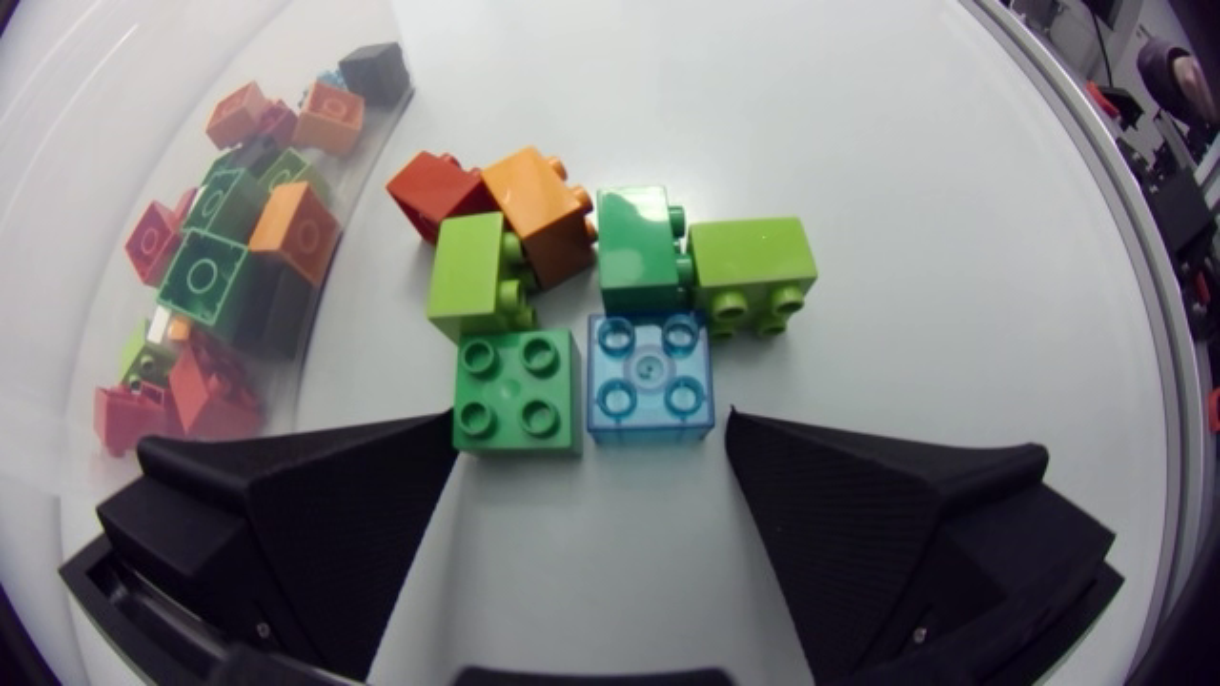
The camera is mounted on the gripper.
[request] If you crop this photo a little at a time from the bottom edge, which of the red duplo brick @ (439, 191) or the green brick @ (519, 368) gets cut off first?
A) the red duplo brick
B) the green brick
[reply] B) the green brick
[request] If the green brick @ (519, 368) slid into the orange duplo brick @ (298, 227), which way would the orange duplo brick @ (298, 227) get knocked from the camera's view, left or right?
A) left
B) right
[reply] A) left
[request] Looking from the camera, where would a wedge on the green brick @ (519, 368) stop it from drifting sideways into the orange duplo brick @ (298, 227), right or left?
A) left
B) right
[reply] A) left
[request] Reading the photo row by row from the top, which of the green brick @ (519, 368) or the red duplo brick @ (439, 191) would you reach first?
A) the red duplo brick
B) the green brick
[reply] A) the red duplo brick
